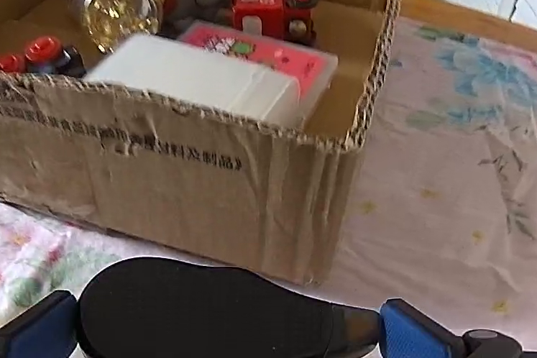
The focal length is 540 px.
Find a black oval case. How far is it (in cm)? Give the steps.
Pixel: (205, 326)
Edge pixels: (76, 316), (378, 340)
Apparent span = sqrt((378 - 76)^2 + (340 - 316)^2) = 303 px
Real span ≈ 7.9 cm
Depth = focal length * real span / apparent span = 540 * 7.9 / 303 = 14.1 cm
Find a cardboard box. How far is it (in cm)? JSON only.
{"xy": [119, 146], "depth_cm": 19.0}
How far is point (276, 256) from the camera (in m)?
0.202
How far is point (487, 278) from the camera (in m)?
0.217
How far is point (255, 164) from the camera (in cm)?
17.4
